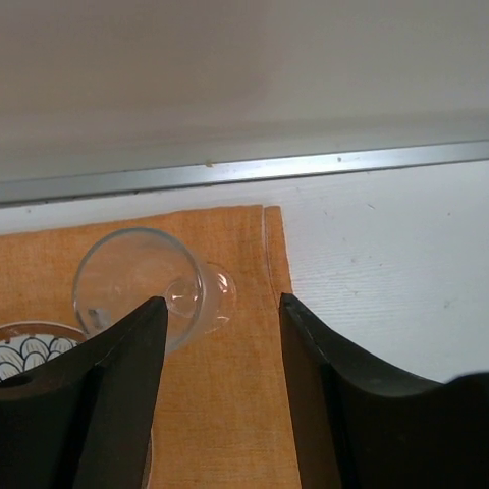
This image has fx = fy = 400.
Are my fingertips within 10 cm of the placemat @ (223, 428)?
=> No.
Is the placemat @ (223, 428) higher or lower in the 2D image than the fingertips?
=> Lower.
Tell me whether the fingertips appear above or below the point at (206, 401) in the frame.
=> Above.
